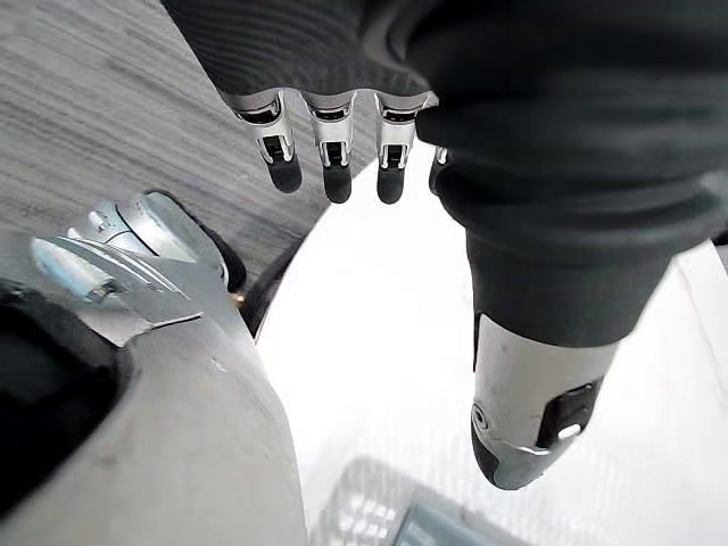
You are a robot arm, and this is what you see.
Please tell me the depth of the spot at [133, 160] as seen from the camera. In inches, please. A rough figure will do. Format: JSON
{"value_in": 22}

Please tell me the depth of the spot at [132, 445] as seen from the camera. In inches, please. A rough figure will do. Format: JSON
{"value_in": 4}

Please tell me the depth of the spot at [166, 375] as seen from the camera. In inches, please. A rough figure will do. Format: JSON
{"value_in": 5}

Please tell me the depth of the spot at [452, 124] as seen from the camera. In inches, please. A rough figure will do. Format: JSON
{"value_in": 2}

Please tell me the depth of the spot at [474, 278] as seen from the camera. In inches, please. A rough figure will do. Format: JSON
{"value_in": 3}

Please tell me the depth of the spot at [31, 29] as seen from the camera. In inches, please. A rough figure will do. Format: JSON
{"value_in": 21}

Estimate how far from the lens the spot at [419, 465] is. In inches, please. A rough figure will do. Format: JSON
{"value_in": 12}

